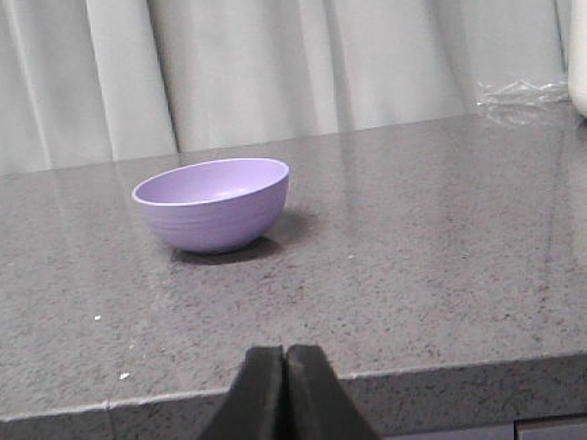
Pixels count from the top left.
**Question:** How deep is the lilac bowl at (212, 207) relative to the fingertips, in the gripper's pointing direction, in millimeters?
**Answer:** 380 mm

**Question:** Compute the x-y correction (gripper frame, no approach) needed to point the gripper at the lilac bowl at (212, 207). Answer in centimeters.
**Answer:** 5.1 cm left, 9.8 cm down

